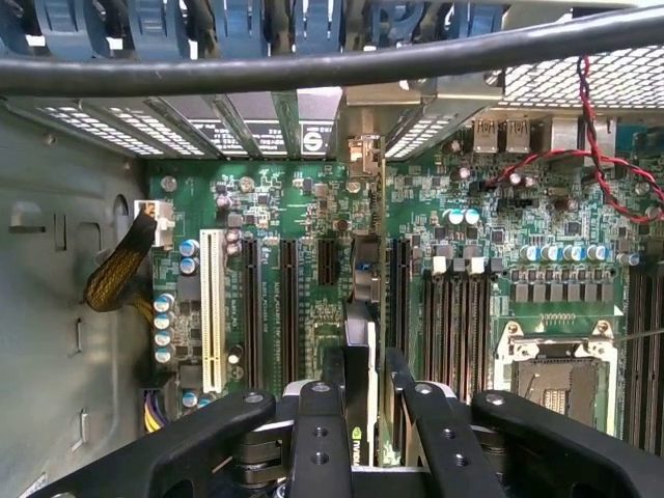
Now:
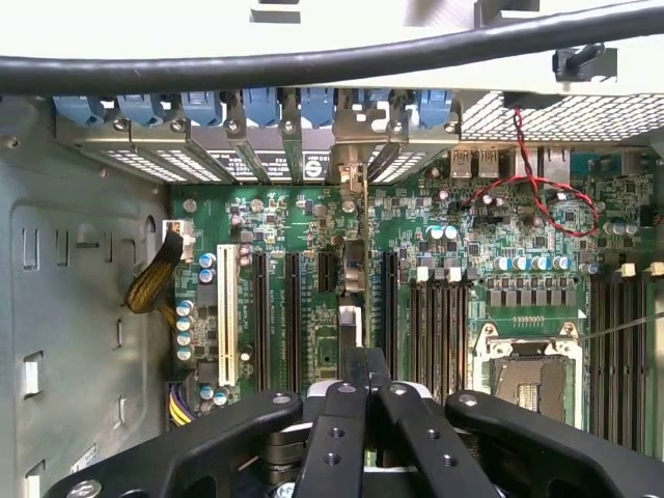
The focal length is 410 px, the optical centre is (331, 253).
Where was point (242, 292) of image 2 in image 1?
[230, 284]
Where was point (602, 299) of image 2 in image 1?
[642, 294]
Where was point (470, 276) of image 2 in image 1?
[494, 267]
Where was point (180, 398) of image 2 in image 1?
[156, 409]
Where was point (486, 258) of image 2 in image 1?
[510, 247]
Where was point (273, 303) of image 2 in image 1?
[266, 297]
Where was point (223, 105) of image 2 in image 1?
[192, 43]
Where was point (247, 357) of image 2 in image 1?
[236, 359]
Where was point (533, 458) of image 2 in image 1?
on the gripper
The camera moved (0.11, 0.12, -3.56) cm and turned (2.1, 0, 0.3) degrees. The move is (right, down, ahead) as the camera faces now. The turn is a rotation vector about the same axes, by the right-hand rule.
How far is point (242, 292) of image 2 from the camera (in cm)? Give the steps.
In image 1: (230, 284)
Lens distortion: small
Without the rotation = (230, 284) rotated by (-2.1, 0, -0.3) degrees = (230, 300)
Disparity in x = 230 - 242 = -12 px
Pixels from centre = 230 - 331 = -101 px
Depth = (focal length * move right - pixels from centre * move ahead) / disparity = (410 * 0.11 - (-101) * (-3.56)) / (-12) = (45.1 - 359.56) / (-12) = -314.46 / (-12) = 26.2 cm
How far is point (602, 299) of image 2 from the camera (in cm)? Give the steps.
In image 1: (642, 294)
Lens distortion: small
Without the rotation = (642, 294) rotated by (-2.1, 0, -0.3) degrees = (644, 308)
Disparity in x = 644 - 602 = 42 px
Pixels from centre = 644 - 331 = 313 px
Depth = (focal length * move right - pixels from centre * move ahead) / disparity = (410 * 0.11 - 313 * (-3.56)) / 42 = (45.1 - (-1114.28)) / 42 = 1159.38 / 42 = 27.6 cm
